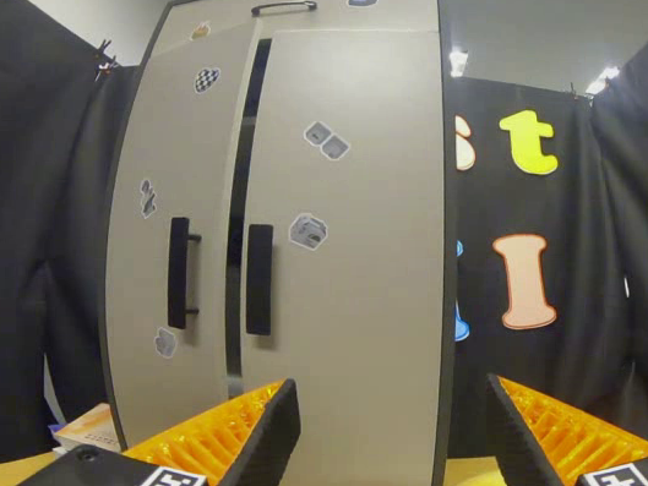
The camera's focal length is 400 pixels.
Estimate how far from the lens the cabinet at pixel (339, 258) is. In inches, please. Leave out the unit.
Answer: 17.5
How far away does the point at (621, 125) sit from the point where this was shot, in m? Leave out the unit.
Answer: 0.900
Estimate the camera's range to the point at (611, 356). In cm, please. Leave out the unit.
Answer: 86.3
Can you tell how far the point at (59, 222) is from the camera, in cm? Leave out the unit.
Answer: 120.8
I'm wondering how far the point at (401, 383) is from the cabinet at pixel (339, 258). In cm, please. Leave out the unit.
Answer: 18.3
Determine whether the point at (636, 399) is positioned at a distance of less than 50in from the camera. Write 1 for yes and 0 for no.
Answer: 1
